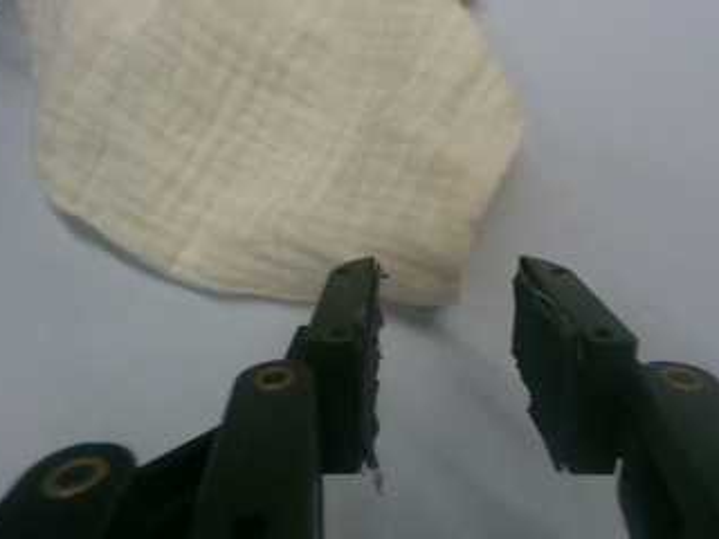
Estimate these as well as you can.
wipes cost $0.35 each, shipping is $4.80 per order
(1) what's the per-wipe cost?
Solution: $0.35 each
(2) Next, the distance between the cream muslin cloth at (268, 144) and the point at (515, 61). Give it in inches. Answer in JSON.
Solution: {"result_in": 4.0}
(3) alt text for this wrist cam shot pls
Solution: Open robot gripper near a piece of crinkled fabric on a plain surface.
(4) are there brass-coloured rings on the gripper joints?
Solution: yes, there are
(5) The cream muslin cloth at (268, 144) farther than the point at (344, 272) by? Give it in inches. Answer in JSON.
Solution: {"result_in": 3.1}
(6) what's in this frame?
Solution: A black two-finger gripper with worn, frayed pads is open over a pale surface, with a crinkled cream cloth lying just ahead of it.
